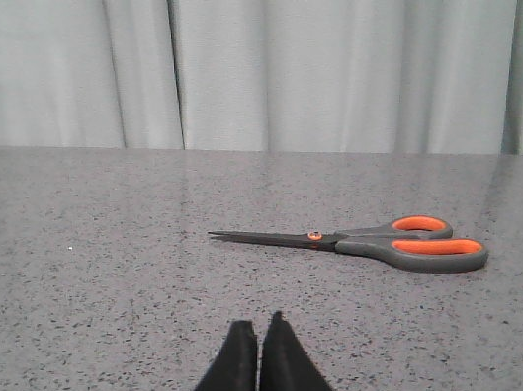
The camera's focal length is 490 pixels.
Q1. Tool tip moves 4.2 in along its heading. Still short of the scissors at (414, 242) afterwards? Return a boolean.
A1. true

Q2. What lateral offset do the fingertips have to make up to be aligned with the scissors at (414, 242)? Answer in inches.
A2. right: 4.5 in

